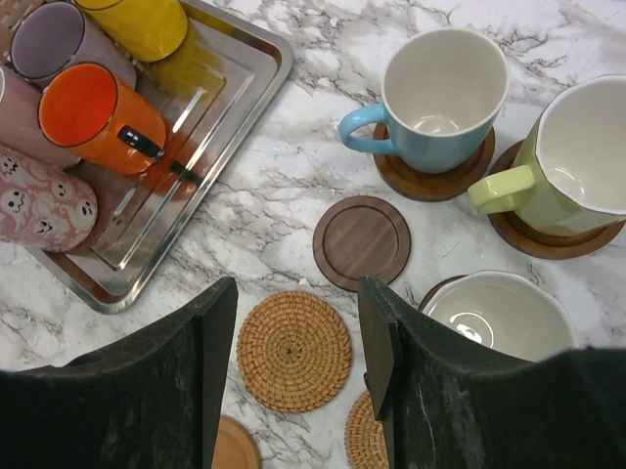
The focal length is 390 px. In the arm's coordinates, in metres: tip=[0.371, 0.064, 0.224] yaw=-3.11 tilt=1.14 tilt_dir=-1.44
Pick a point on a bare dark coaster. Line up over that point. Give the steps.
Bare dark coaster: pixel (362, 242)
Spot straight below the gripper: (354, 311)
Offset right in the picture ≈ 0.010 m
Offset up in the picture ≈ 0.061 m
Picture right, in the arm's axes = (cos(yaw), sin(yaw)) = (cos(-3.11), sin(-3.11)) = (-1.000, -0.032)
Picture up, in the arm's axes = (-sin(yaw), cos(yaw)) = (0.032, -1.000)
Move = offset right × picture right + offset up × picture up = 0.010 × (-1.000, -0.032) + 0.061 × (0.032, -1.000) = (-0.008, -0.061) m
New position = tip + move = (0.371, 0.064) + (-0.008, -0.061) = (0.363, 0.003) m
Distance to move = √((-0.008)² + (-0.061)²) = 0.062 m
Lined up to begin with (within 0.02 m)? 0.062 ≥ 0.02, so no
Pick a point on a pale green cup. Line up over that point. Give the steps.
Pale green cup: pixel (587, 147)
Spot straight below the gripper: (354, 311)
Offset right in the picture ≈ 0.170 m
Offset up in the picture ≈ 0.099 m
Picture right, in the arm's axes = (cos(yaw), sin(yaw)) = (cos(-3.11), sin(-3.11)) = (-1.000, -0.032)
Picture up, in the arm's axes = (-sin(yaw), cos(yaw)) = (0.032, -1.000)
Move = offset right × picture right + offset up × picture up = 0.170 × (-1.000, -0.032) + 0.099 × (0.032, -1.000) = (-0.167, -0.104) m
New position = tip + move = (0.371, 0.064) + (-0.167, -0.104) = (0.204, -0.040) m
Distance to move = √((-0.167)² + (-0.104)²) = 0.197 m
Lined up to begin with (within 0.02 m)? 0.197 ≥ 0.02, so no
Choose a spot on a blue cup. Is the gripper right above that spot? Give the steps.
Blue cup: pixel (440, 98)
Spot straight below the gripper: (354, 311)
Offset right in the picture ≈ 0.085 m
Offset up in the picture ≈ 0.171 m
Picture right, in the arm's axes = (cos(yaw), sin(yaw)) = (cos(-3.11), sin(-3.11)) = (-1.000, -0.032)
Picture up, in the arm's axes = (-sin(yaw), cos(yaw)) = (0.032, -1.000)
Move = offset right × picture right + offset up × picture up = 0.085 × (-1.000, -0.032) + 0.171 × (0.032, -1.000) = (-0.080, -0.174) m
New position = tip + move = (0.371, 0.064) + (-0.080, -0.174) = (0.291, -0.110) m
Distance to move = √((-0.080)² + (-0.174)²) = 0.192 m
Lined up (within 0.02 m)? 0.192 ≥ 0.02, so no
